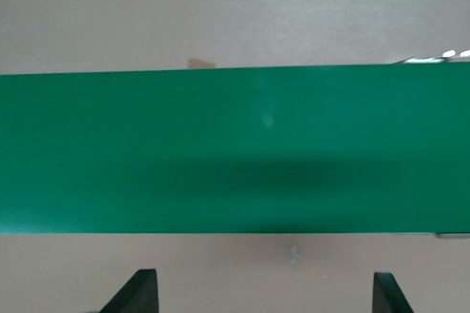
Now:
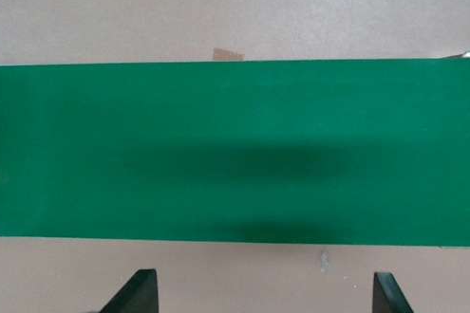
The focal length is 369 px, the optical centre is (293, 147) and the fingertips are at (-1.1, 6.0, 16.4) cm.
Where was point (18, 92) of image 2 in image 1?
[8, 99]
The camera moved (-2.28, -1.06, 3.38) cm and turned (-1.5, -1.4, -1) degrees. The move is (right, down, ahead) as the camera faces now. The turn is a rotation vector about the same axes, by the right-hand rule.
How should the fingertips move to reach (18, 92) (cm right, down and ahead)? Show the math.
Match in image 1: (8, 99)
Lens distortion: small
With the camera's turn undone = (8, 99) rotated by (1.5, 1.4, 1) degrees = (22, 85)
Shift in y = 85 - 92 = -7 px, too small to triangulate
Depth ≈ 29.4 cm
Right of the camera ≈ -22.2 cm
Down from the camera ≈ -4.5 cm
Offset = (right, down, depth) - fingertips = (-22.2, -4.5, 29.4) - (-1.1, 6.0, 16.4) = (-21.1, -10.5, 13.0) cm
Between the fingers? no
